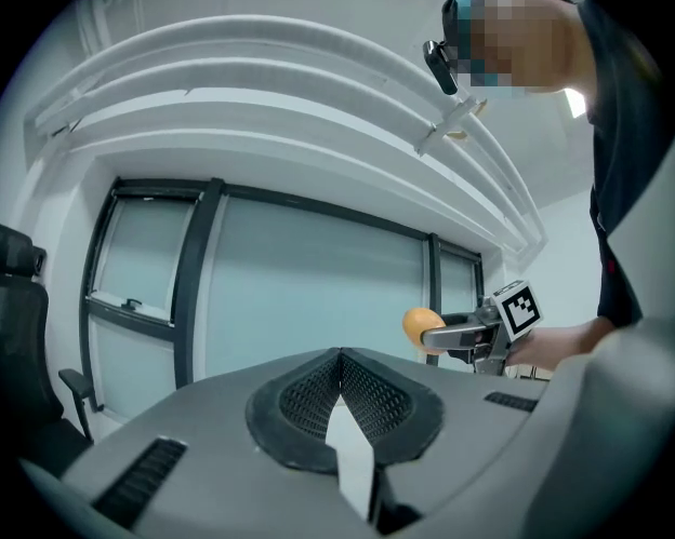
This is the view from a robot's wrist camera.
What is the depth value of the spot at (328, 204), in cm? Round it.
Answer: approx. 108 cm
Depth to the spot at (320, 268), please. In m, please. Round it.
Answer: approx. 1.05 m
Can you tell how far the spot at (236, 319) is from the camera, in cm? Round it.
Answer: approx. 84 cm
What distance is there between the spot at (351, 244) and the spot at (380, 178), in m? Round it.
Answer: approx. 0.48 m
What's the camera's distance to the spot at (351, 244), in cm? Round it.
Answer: approx. 115 cm
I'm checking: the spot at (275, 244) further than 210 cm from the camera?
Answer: nope
